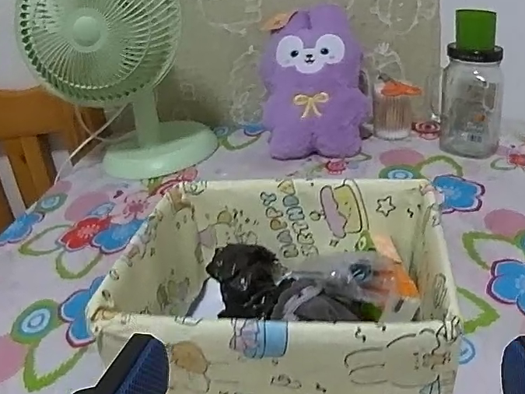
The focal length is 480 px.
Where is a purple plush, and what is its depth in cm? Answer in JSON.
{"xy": [318, 105], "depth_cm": 59.1}
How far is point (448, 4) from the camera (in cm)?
63.9
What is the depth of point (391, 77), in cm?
70.1
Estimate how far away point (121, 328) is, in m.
0.220
